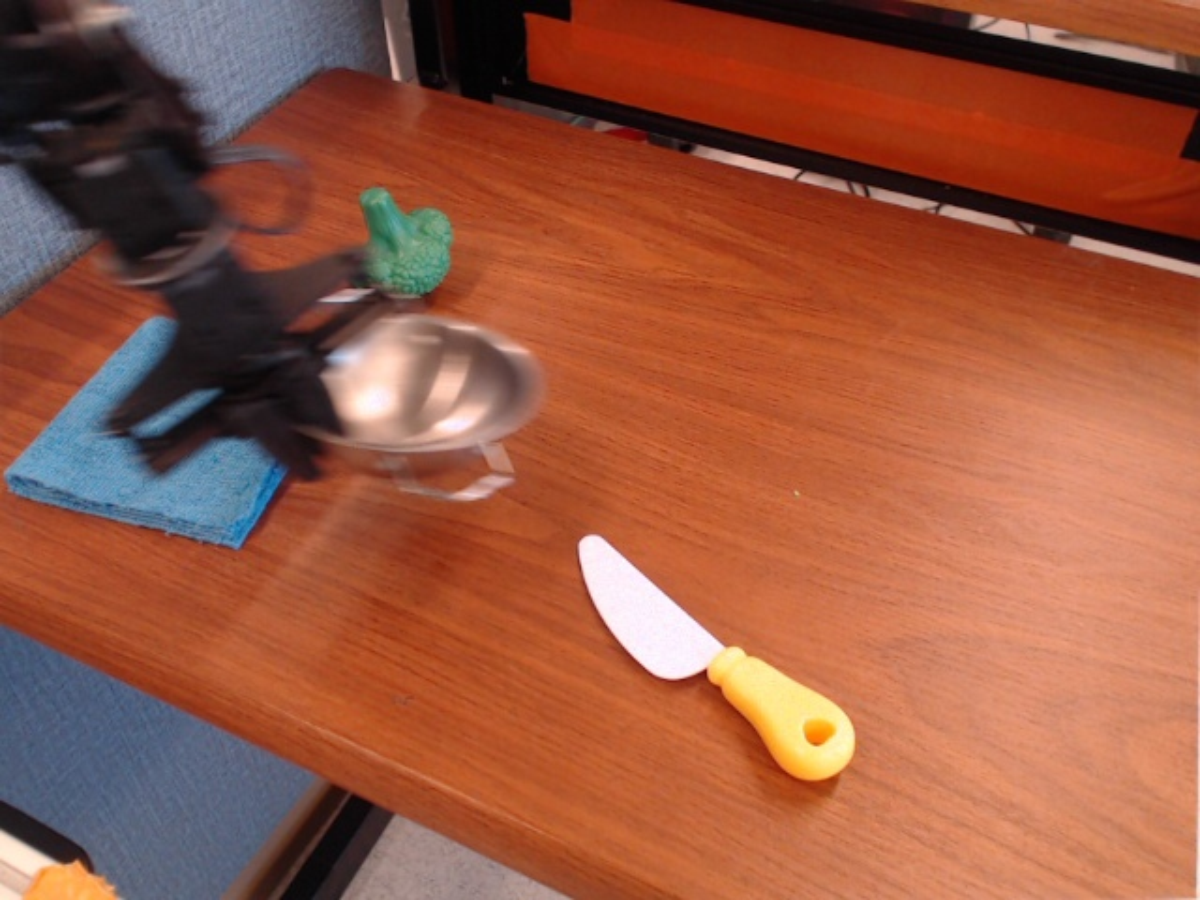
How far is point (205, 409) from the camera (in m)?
0.386
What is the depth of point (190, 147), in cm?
31.9
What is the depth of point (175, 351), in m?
0.379
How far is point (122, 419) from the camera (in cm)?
36.6
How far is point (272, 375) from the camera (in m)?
0.390
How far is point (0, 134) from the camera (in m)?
0.303
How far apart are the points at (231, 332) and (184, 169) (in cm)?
5.4
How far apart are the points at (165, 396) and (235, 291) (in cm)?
4.3
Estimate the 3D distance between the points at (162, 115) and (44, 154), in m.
0.047
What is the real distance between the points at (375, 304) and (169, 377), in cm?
7.3
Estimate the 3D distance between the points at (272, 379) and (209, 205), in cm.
6.8
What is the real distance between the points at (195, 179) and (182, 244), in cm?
2.0
